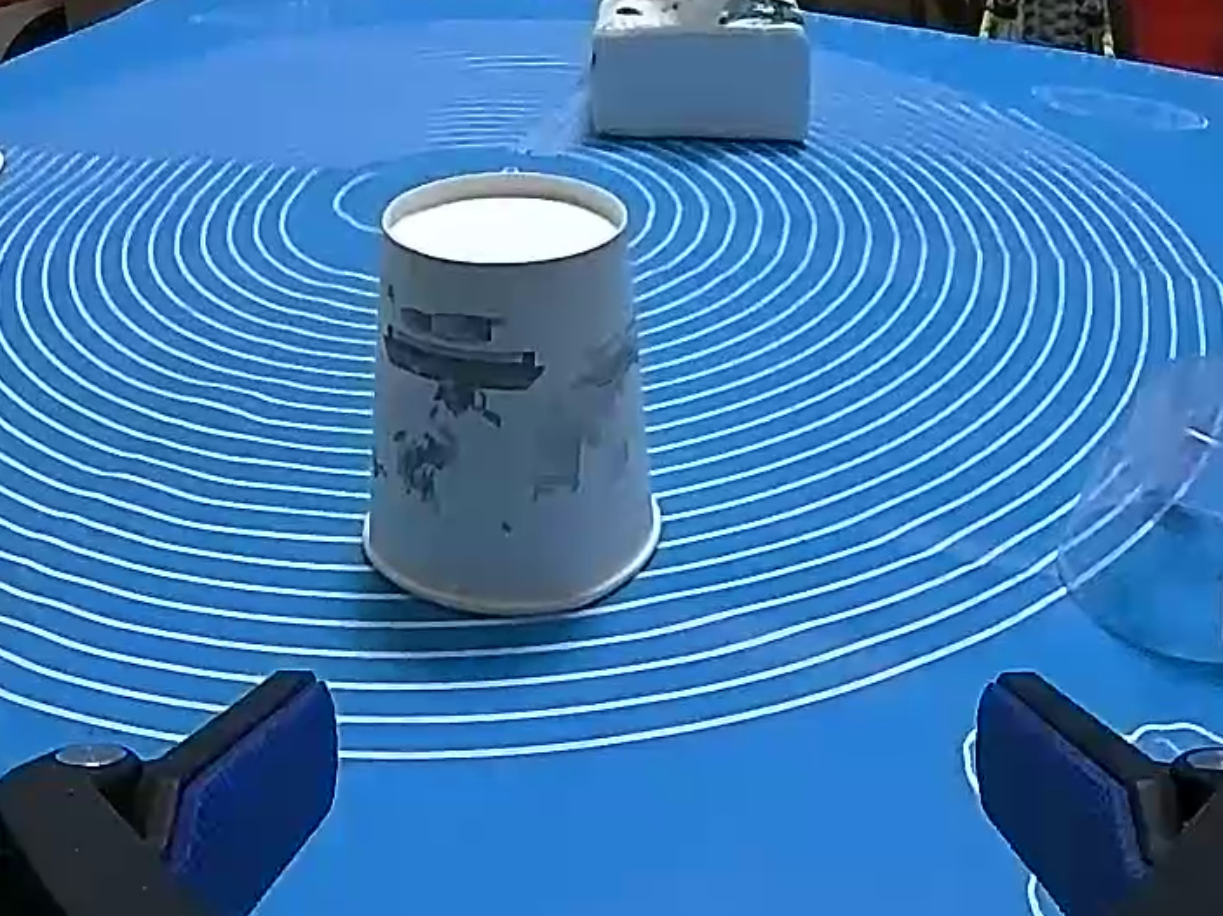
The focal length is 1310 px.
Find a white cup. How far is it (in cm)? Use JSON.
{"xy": [509, 465], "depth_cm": 27.0}
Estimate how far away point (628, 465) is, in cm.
28.8
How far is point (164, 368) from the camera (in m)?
0.374
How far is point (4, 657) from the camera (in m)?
0.261
